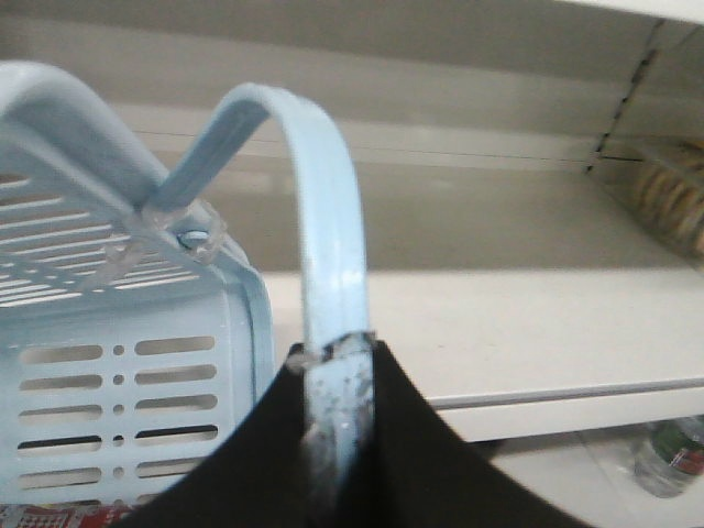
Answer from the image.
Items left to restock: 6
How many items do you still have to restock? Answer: I still have 6 items to restock.
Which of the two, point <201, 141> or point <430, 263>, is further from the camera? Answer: point <430, 263>
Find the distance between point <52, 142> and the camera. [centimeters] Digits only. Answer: 10.7
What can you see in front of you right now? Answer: A light blue plastic basket with a raised handle stands in front of a mostly empty white shelf, with a clear container at the lower right.
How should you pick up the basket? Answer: Grip the handle and lift steadily.
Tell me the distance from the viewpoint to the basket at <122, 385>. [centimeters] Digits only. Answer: 31.5
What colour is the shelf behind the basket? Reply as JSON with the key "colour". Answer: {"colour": "white"}
